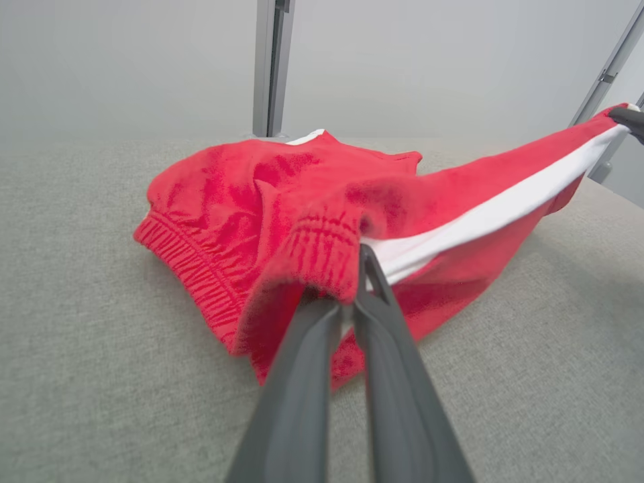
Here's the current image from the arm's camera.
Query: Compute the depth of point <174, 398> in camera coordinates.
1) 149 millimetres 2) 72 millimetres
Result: 1) 149 millimetres
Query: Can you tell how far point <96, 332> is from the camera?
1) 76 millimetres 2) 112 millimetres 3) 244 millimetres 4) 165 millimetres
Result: 4) 165 millimetres
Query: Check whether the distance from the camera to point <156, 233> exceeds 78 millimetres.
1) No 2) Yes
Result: 2) Yes
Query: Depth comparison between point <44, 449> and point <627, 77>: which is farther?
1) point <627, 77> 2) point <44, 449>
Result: 1) point <627, 77>
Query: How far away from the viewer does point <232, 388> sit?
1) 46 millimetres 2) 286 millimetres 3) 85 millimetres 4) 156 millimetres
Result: 4) 156 millimetres
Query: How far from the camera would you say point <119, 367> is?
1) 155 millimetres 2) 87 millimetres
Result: 1) 155 millimetres
